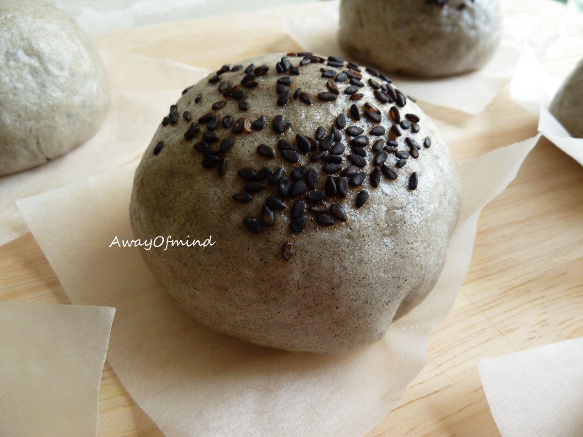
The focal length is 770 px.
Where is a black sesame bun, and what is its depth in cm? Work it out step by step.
Pixel: (298, 203)
Endpoints: (134, 179), (452, 226)
Apparent span = sqrt((452 - 134)**2 + (226 - 179)**2) = 321 px
Real span ~ 6.4 cm
Depth = focal length * real span / apparent span = 770 * 6.4 / 321 = 15.4 cm
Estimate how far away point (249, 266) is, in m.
0.149
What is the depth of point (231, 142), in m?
0.153
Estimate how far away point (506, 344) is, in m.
0.170
